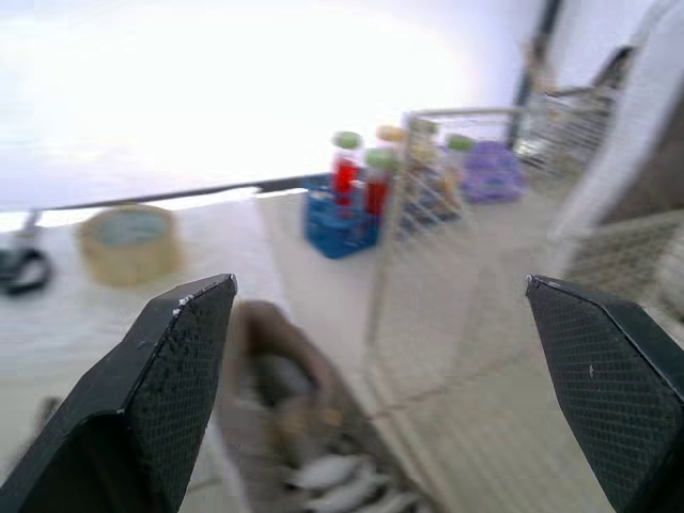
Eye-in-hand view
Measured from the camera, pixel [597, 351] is seven centimetres away.
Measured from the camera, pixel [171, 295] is eight centimetres away.
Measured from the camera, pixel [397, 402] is thirty-four centimetres away.
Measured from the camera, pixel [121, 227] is forty-six centimetres away.
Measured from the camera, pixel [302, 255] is forty-nine centimetres away.
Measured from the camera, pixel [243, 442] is twenty-one centimetres away.
